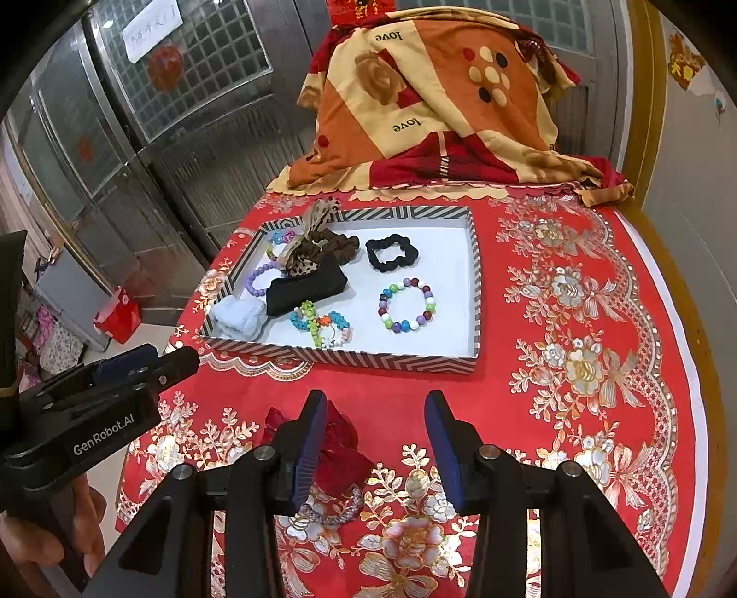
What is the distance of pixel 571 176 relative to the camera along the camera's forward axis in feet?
1.252

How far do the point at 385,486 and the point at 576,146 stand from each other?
0.888 metres

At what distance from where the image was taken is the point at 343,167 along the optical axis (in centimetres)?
50.9

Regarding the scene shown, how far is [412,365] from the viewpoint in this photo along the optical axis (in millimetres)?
257

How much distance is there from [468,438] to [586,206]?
513 millimetres

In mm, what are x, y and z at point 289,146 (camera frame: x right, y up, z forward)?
(-252, 554, 721)

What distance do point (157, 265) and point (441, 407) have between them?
5.929ft

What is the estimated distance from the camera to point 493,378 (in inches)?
9.95

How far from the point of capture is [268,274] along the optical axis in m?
0.402

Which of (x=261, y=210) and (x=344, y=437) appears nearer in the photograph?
(x=344, y=437)

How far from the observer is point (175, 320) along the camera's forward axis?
66.01 inches

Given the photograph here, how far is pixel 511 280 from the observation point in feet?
1.025

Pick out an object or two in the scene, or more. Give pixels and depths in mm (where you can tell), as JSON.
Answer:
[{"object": "braided hair tie", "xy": [332, 511]}, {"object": "striped-rim white tray", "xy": [475, 285], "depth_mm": 286}, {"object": "dark red velvet bow", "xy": [339, 453], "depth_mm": 219}]

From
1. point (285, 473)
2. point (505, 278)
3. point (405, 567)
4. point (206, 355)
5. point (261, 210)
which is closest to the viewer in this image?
point (285, 473)

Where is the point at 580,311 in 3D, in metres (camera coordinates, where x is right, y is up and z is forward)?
(0.244, 0.018, 0.267)

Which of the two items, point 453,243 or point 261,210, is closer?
point 453,243

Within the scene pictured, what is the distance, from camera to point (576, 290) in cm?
28.2

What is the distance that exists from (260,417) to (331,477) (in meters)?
0.114
